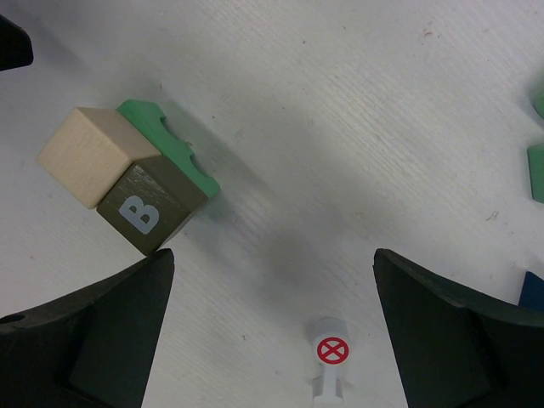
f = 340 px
Which wording, farther from or closer to, turns 'the wooden cube at [88, 153] is ___ the lens than the red crossed circle' into an incorrect statement?

farther from

Suppose a toy car drives from the light green block at [174, 148] straight to the photo's left side. Does it have to cross the middle of the photo?

no

If the arm picks up the red crossed circle and sets it down on the light green block at [174, 148], is its sideways motion in the image rightward?

no

Which way should a wrist camera swing, left or right, to re-center its view from the red crossed circle to the wooden cube at [88, 153]?

left

If the wrist camera were remounted upside down, on which side of the gripper would the wooden cube at [88, 153] show up in its photos, left or right?

right

If this photo were flipped upside down, would the wooden cube at [88, 153] appear below the red crossed circle?

yes

